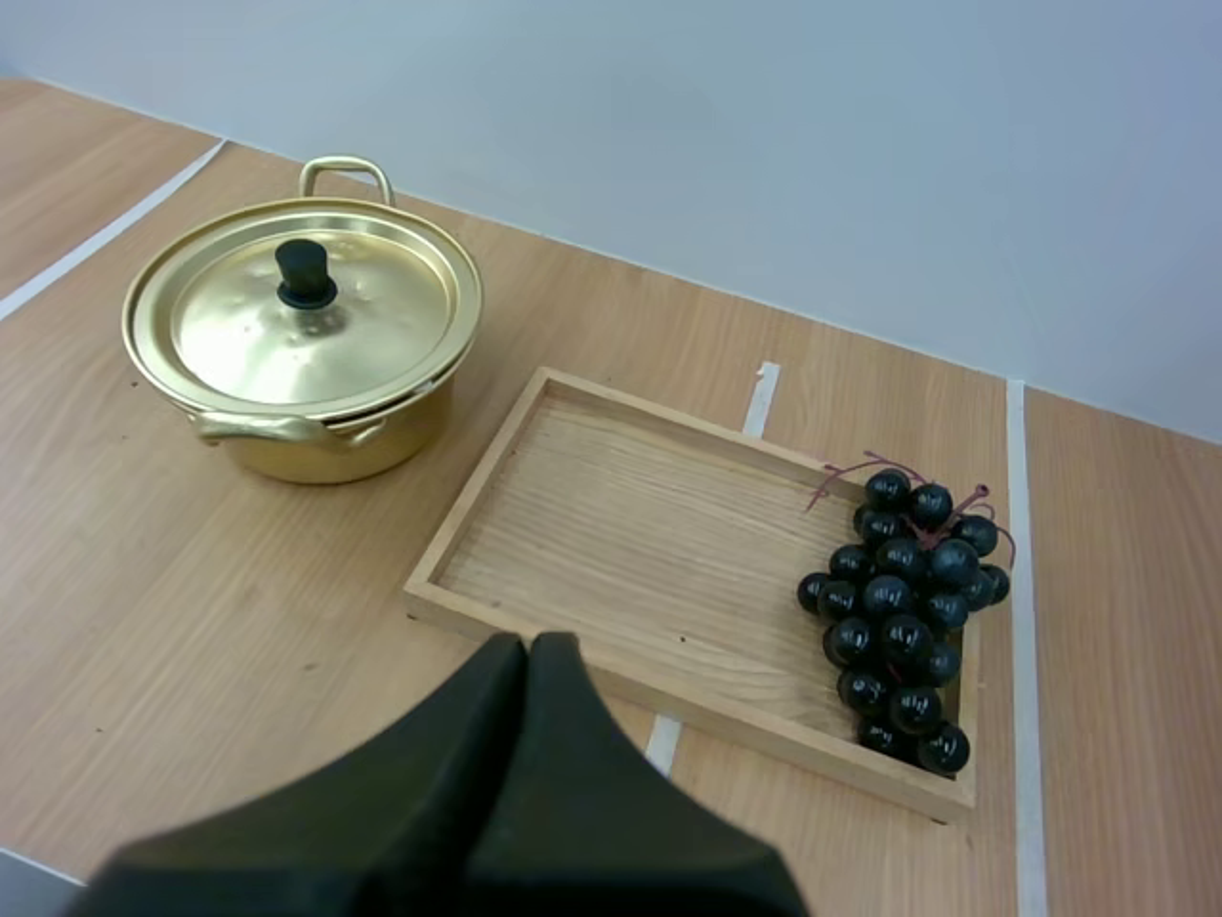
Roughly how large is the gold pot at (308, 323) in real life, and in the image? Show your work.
Actual size ≈ 16.9 cm
Edge pixels: (219, 218), (423, 446)
Size in the image = √((423 - 219)² + (446 - 218)²) = 306 px
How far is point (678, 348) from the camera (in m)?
0.49
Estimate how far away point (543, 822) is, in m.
0.06
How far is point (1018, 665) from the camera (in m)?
0.38
